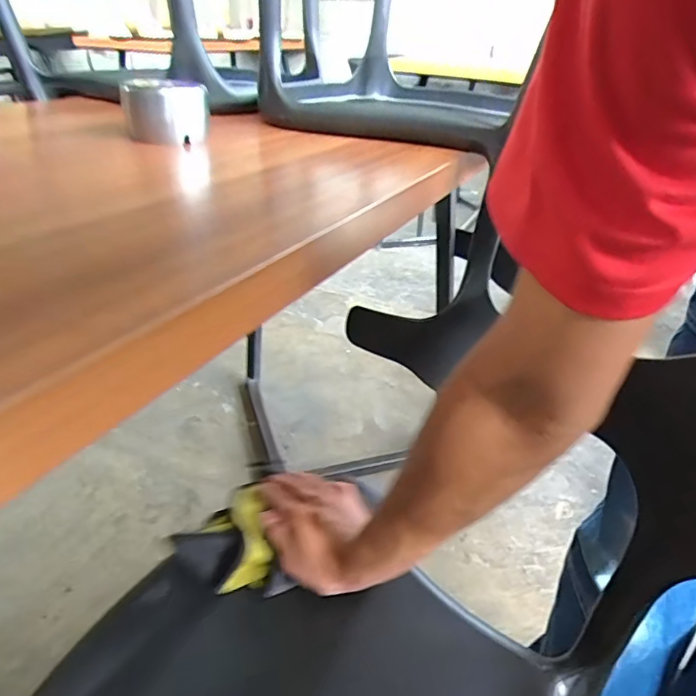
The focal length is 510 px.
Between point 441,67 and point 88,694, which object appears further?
point 441,67

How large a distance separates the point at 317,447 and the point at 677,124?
3.716ft

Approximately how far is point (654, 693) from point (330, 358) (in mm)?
1101

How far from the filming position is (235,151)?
0.49 meters

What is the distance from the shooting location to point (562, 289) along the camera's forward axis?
0.21 meters

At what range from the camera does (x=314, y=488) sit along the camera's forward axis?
512 millimetres

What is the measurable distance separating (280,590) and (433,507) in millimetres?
194

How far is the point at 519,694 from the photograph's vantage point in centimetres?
39.7

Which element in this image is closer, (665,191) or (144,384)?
(665,191)

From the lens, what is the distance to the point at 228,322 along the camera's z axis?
24.9cm

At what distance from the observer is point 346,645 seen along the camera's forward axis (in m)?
0.41

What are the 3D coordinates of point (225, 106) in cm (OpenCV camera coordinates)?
(-16.4, -32.5, 68.0)

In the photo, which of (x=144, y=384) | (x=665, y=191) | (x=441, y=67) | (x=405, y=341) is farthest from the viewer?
(x=441, y=67)

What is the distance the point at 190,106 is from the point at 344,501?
417mm

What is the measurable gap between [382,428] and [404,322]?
0.70 meters

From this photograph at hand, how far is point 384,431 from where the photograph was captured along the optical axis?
1270 mm

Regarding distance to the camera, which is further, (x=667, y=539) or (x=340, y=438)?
(x=340, y=438)

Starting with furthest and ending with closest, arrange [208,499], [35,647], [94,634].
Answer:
[208,499], [35,647], [94,634]

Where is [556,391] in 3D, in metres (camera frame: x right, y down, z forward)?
(0.101, 0.021, 0.245)

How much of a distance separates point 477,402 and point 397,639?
0.26m

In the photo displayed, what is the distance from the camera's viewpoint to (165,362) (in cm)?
21.8

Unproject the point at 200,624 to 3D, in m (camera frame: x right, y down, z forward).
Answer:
(-0.118, 0.222, 0.406)

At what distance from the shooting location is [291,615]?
0.43 metres
